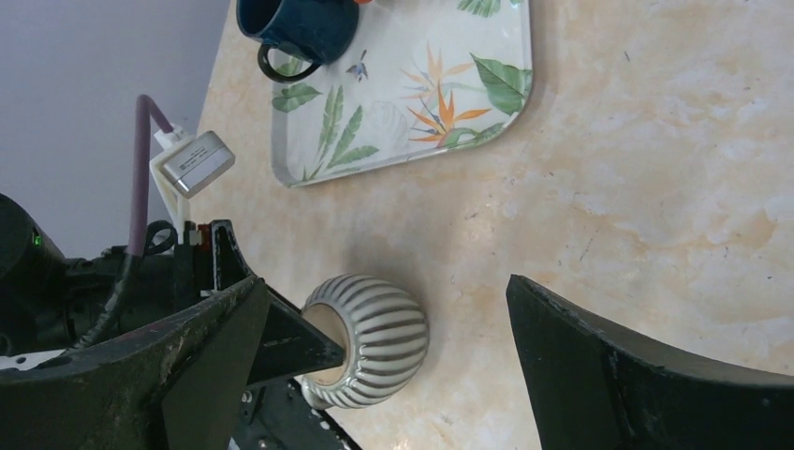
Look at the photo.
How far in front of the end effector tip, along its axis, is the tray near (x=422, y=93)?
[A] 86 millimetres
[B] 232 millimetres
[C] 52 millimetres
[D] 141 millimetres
B

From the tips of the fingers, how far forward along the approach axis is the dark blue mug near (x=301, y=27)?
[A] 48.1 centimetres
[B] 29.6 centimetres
B

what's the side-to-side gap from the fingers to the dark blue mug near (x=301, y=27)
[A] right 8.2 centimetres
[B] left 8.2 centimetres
B

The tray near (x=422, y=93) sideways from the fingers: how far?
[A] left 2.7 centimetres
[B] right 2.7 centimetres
B

